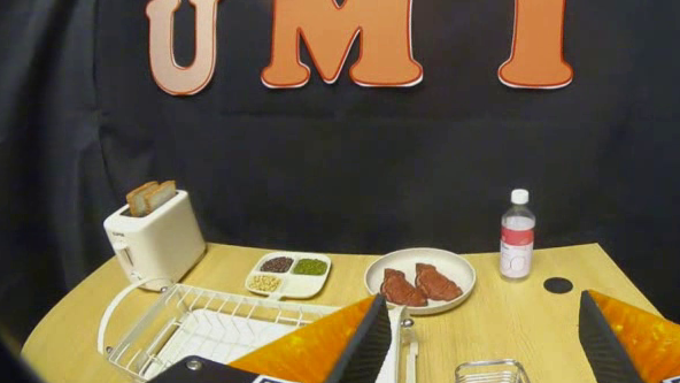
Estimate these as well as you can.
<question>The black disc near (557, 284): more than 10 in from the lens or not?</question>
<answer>yes</answer>
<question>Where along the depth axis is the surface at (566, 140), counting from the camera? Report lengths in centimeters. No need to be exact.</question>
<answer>65</answer>
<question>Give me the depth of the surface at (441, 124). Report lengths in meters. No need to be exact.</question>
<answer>0.70</answer>
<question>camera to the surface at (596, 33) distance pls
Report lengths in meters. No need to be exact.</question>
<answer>0.54</answer>
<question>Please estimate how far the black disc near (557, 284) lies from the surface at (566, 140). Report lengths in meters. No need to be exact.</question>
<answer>0.34</answer>
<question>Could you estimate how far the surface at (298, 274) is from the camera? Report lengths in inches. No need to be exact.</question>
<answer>28</answer>
